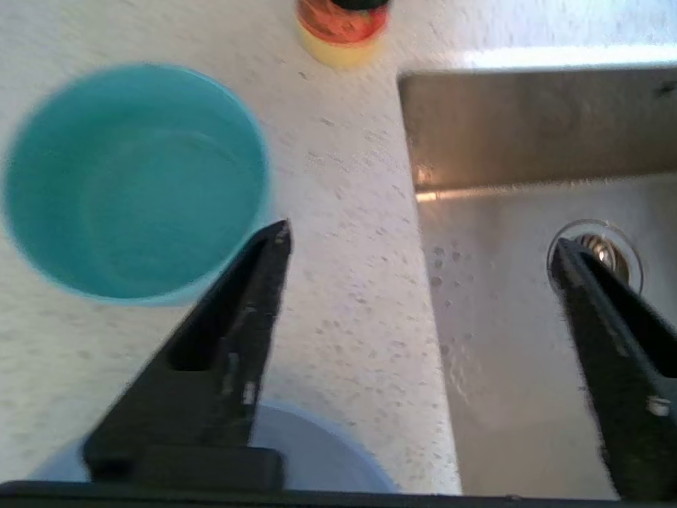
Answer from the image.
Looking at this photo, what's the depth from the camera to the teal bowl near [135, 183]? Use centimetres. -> Around 25.6 centimetres.
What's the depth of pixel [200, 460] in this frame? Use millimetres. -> Estimated at 64 millimetres.
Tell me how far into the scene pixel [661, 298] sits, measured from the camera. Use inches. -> The camera is 18.8 inches from pixel [661, 298].
